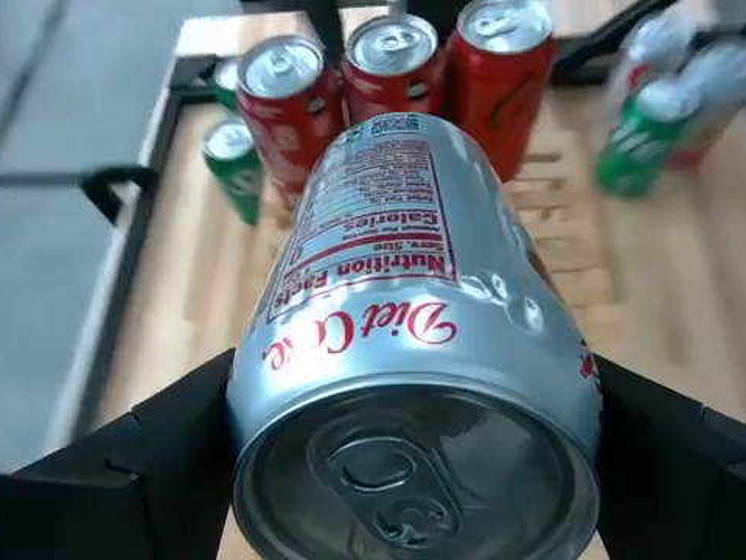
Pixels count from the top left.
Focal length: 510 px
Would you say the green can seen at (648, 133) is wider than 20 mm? Yes
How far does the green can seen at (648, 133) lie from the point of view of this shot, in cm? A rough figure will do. 48 cm
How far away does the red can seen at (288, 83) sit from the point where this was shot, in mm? 294 mm
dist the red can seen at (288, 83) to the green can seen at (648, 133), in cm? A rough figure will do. 37 cm
